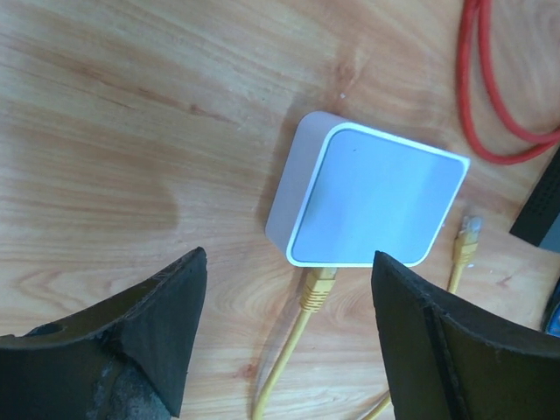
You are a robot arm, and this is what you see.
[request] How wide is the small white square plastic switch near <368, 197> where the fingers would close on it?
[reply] Around 69 mm.
